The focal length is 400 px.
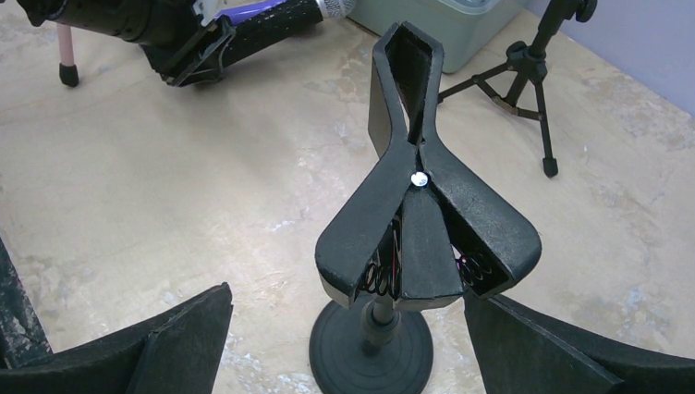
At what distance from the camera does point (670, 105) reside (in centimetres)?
49.1

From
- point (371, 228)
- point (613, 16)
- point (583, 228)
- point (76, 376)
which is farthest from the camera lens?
point (613, 16)

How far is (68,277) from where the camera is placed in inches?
15.57

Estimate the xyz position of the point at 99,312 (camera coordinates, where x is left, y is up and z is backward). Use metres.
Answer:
(0.235, -0.109, -0.379)

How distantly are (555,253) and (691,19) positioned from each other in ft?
1.012

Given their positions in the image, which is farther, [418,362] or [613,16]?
[613,16]

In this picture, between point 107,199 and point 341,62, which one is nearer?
point 107,199

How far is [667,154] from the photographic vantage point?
456mm

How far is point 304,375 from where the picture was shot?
35.2 centimetres

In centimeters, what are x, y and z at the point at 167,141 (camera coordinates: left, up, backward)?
(21.1, 6.5, -47.1)

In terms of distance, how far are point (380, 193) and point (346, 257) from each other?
18 millimetres

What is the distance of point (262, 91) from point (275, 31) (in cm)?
7.3

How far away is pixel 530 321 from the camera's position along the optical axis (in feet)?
0.318

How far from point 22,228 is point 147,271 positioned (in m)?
0.150

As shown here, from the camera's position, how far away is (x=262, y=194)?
0.437m

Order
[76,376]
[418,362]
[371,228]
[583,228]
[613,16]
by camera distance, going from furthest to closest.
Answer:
[613,16]
[583,228]
[418,362]
[371,228]
[76,376]

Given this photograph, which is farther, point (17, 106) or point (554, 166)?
point (17, 106)

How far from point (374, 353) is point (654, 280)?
0.944 ft

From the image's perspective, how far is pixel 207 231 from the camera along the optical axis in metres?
0.417

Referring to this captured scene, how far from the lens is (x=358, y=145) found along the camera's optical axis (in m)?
0.465

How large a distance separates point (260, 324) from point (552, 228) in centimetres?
31.0

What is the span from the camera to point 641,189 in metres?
0.435

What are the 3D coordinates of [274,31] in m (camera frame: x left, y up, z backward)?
(0.086, 0.195, -0.473)
